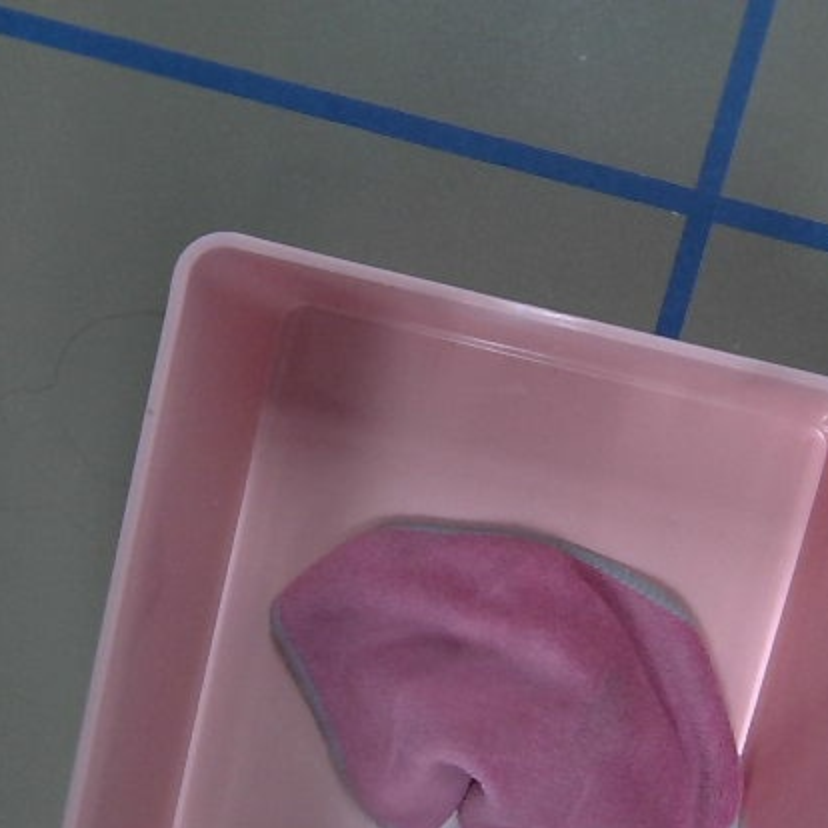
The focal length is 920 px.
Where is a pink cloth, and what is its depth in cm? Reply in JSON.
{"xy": [513, 741], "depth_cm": 31.0}
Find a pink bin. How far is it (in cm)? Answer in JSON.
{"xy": [213, 601], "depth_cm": 36.8}
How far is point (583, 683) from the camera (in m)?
0.325
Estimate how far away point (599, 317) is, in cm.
36.4
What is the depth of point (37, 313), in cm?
36.4
